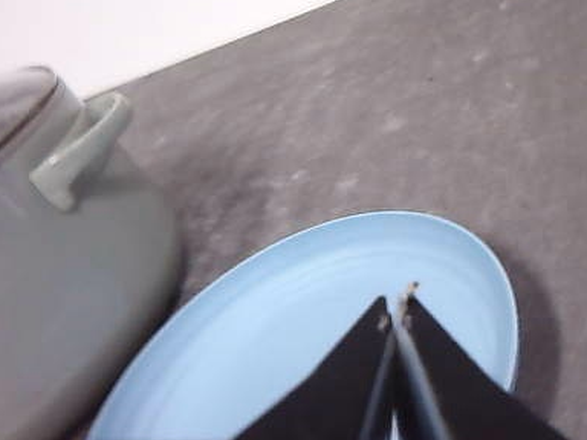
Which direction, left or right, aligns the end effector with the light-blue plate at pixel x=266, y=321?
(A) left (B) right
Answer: A
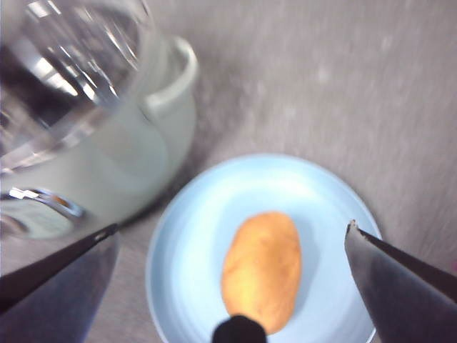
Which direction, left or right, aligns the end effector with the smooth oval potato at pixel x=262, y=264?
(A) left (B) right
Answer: B
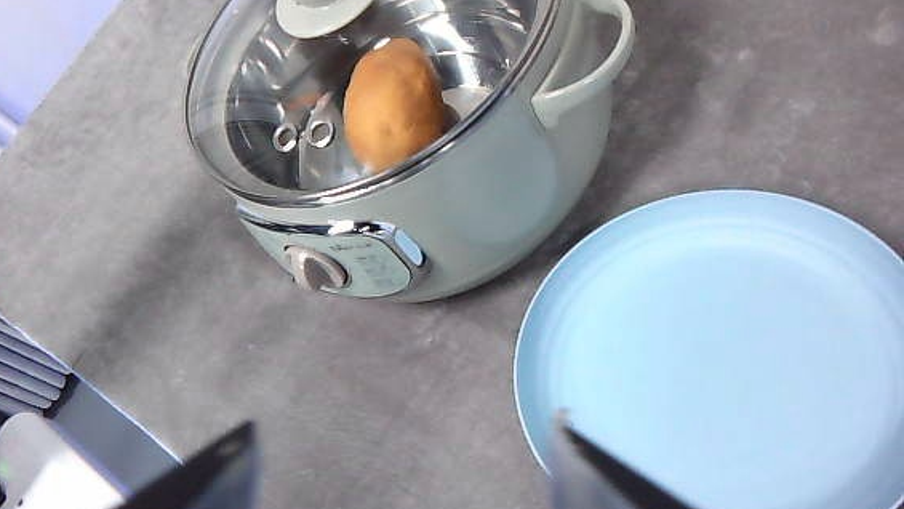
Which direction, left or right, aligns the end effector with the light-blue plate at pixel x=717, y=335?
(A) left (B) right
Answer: B
